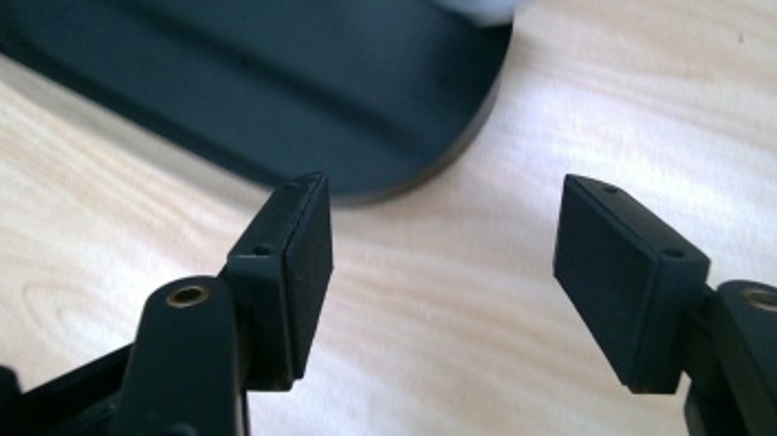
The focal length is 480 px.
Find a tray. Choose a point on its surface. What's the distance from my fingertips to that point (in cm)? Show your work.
Where the fingertips would meet: at (444, 221), depth ~ 11.2 cm
Tray: at (214, 51), depth ~ 23.4 cm
Forward = object depth - fingertip depth = 23.4 - 11.2 = 12.2 cm
Right of the fingertips ~ -10.3 cm
Down from the fingertips ~ -7.6 cm
Total distance = sqrt(forward**2 + right**2 + down**2) = sqrt(12.2**2 + (-10.3)**2 + (-7.6)**2) = 17.7 cm
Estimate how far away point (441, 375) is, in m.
0.196
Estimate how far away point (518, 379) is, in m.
0.192
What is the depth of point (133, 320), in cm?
21.4
